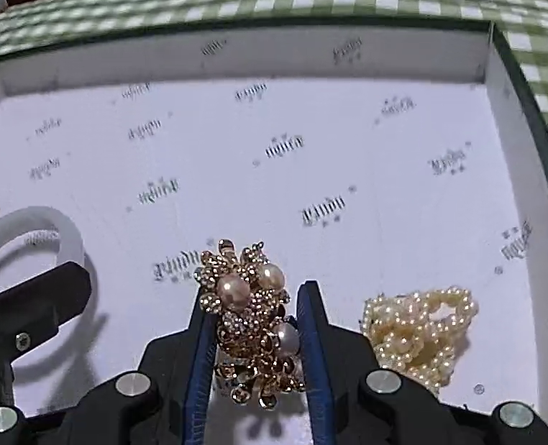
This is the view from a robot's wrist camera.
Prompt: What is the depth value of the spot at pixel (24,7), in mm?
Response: Somewhere near 515 millimeters.

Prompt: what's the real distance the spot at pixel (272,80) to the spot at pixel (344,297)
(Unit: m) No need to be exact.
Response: The distance is about 0.14 meters.

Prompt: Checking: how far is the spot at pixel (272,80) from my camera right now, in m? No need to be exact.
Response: Its depth is about 0.23 meters.

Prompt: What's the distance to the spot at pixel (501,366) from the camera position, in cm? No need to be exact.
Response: Somewhere near 12 centimeters.

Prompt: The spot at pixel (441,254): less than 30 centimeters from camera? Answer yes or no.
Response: yes

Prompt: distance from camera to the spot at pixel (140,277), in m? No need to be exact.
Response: The camera is 0.16 meters from the spot at pixel (140,277).

